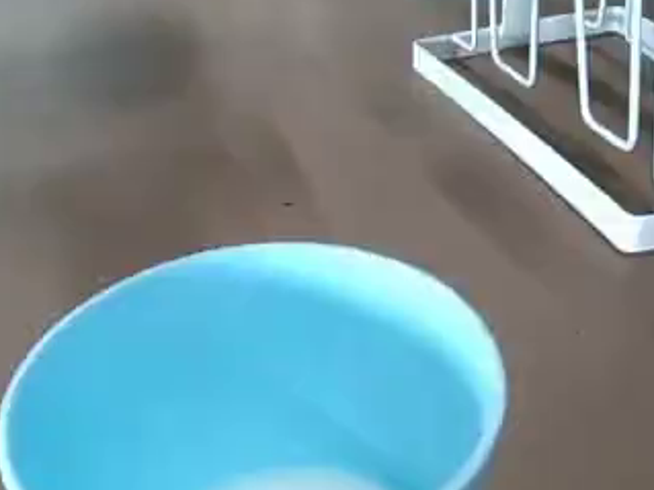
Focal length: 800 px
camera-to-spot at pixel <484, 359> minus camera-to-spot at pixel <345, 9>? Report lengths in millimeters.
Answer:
approx. -471 millimetres
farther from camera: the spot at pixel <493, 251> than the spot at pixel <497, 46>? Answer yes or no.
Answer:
no
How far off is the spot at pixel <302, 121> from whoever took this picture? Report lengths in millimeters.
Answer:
approx. 421 millimetres
